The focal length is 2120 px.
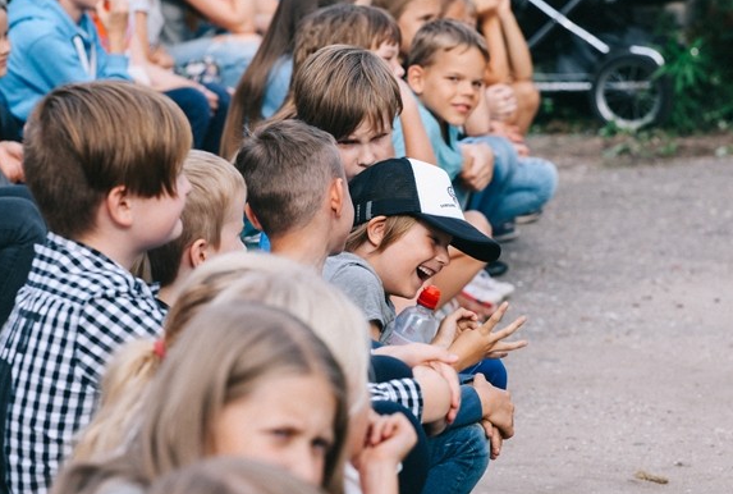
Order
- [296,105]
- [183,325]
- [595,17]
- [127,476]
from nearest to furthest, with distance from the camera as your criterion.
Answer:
[127,476], [183,325], [296,105], [595,17]

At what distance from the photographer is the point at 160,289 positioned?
5046mm

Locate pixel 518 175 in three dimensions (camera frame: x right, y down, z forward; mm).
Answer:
(696, -325, 9714)

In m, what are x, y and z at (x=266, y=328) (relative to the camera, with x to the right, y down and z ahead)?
(-0.13, 0.11, 2.76)

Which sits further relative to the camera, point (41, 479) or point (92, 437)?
point (41, 479)

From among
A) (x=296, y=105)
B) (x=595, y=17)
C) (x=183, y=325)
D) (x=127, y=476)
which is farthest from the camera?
(x=595, y=17)

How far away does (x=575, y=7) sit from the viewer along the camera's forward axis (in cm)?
1455

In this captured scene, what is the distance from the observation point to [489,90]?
34.0 feet

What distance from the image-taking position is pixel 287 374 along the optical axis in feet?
8.97

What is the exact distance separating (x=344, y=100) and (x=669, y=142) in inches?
332

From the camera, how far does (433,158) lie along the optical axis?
7.68 m

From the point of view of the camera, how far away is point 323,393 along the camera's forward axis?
2787 millimetres

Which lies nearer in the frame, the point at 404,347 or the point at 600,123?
the point at 404,347

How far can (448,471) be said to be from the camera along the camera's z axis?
15.5 ft

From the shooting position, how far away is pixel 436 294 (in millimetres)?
5632

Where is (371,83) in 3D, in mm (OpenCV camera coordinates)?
(15, -470, 6119)

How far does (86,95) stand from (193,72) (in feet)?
19.8

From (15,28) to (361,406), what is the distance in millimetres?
5288

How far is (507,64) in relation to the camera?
11306 millimetres

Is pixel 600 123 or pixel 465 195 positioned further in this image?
pixel 600 123

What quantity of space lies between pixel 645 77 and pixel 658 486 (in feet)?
29.1

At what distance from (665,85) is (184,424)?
39.1ft

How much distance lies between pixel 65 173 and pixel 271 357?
1482 mm
